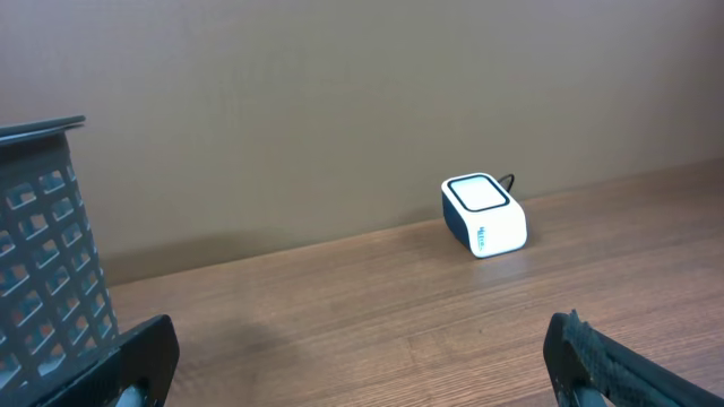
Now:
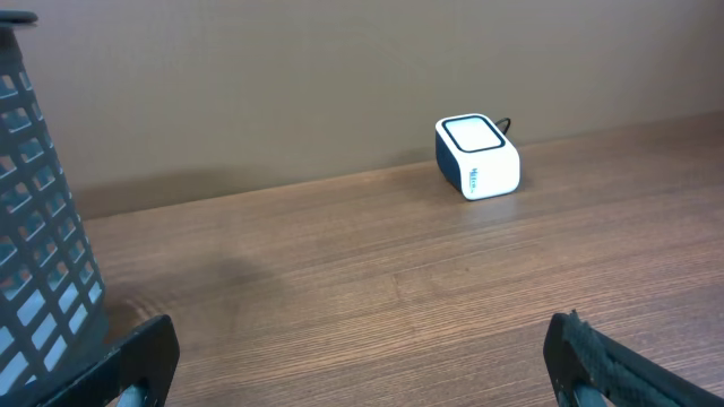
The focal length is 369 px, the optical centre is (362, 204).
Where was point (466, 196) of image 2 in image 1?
[475, 254]
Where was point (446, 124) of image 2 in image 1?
[451, 185]
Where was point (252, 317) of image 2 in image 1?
[270, 386]
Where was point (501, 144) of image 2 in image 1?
[506, 202]
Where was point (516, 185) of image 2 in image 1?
[524, 242]
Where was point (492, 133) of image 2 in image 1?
[496, 192]
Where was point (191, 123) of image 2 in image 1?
[210, 192]
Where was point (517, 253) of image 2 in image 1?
[529, 313]
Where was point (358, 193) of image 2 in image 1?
[369, 254]
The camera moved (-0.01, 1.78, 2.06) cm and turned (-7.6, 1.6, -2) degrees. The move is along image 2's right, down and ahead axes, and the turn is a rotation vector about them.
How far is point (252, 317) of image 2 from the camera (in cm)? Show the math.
Same point in image 1: (270, 386)
Lens distortion: small
With the camera's turn undone = (270, 386) rotated by (7.6, -1.6, 2) degrees = (259, 326)
Shift in y = 326 - 317 = 9 px, too small to triangulate
Depth ≈ 36.1 cm
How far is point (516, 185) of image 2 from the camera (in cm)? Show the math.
Same point in image 1: (524, 242)
Lens distortion: small
With the camera's turn undone = (524, 242) rotated by (7.6, -1.6, 2) degrees = (510, 198)
Shift in y = 198 - 185 = 13 px
Pixels from centre = 198 - 204 = -6 px
Depth = (focal length × move down - pixels from centre × move ahead) / shift = (369 × 1.78 - (-6) × 2.06) / 13 = (656.82 - (-12.36)) / 13 = 669.18 / 13 = 51.5 cm
